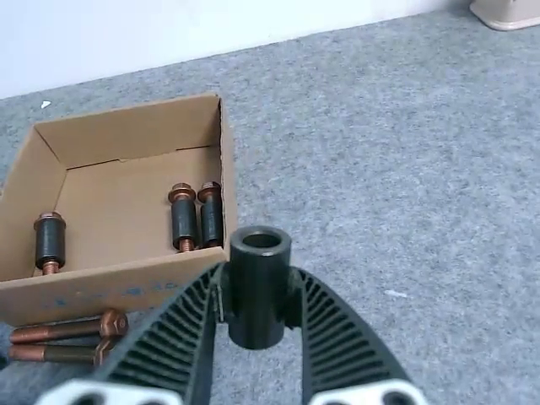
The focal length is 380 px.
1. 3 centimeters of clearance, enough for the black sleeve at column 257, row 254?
yes
